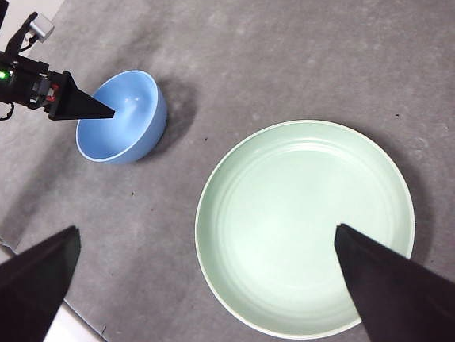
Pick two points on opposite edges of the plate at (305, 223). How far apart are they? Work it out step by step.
True size ≈ 19.8 cm
Edges: (233, 315), (369, 138)
Apparent size = √((369 - 233)² + (315 - 138)²) = 223 px
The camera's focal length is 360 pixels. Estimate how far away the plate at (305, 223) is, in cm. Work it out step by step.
Distance = focal length × true size / apparent size = 360 × 19.8 / 223 = 32.0 cm
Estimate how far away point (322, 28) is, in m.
0.435
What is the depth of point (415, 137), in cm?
33.2
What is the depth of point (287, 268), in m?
0.331
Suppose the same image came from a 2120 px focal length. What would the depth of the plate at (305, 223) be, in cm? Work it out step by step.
Distance = focal length × true size / apparent size = 2120 × 19.8 / 223 = 188.2 cm
